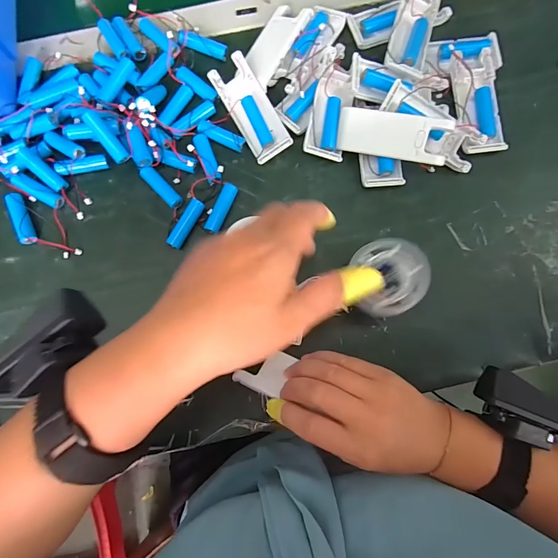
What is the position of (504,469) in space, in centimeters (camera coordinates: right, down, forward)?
(16.6, 14.1, 25.9)

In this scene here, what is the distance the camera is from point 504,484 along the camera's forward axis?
0.26 m

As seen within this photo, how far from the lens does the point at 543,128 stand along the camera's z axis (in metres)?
0.36

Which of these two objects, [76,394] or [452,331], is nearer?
[76,394]

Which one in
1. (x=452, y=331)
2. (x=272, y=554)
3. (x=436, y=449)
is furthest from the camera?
(x=452, y=331)

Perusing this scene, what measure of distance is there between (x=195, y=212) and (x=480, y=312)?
11.29 inches

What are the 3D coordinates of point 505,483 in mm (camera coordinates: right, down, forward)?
(166, 150, 257)

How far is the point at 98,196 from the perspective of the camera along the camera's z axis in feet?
1.16

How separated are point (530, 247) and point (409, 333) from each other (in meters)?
0.15

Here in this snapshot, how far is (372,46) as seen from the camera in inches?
14.55

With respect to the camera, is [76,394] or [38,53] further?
[38,53]

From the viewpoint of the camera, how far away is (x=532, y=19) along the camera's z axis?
0.38m

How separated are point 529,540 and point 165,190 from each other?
1.267 feet

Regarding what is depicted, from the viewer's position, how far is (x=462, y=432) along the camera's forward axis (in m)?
0.27

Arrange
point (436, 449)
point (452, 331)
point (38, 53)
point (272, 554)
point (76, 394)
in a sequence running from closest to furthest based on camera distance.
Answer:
1. point (76, 394)
2. point (272, 554)
3. point (436, 449)
4. point (452, 331)
5. point (38, 53)

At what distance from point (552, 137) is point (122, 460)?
465mm

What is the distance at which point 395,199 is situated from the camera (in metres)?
0.35

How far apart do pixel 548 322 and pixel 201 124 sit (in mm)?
381

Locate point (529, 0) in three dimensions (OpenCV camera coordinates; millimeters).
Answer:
(276, -306, 386)

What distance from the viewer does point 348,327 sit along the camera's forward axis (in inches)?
12.94

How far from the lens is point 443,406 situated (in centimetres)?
27.8

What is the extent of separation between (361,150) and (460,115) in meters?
0.11

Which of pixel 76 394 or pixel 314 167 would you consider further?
pixel 314 167
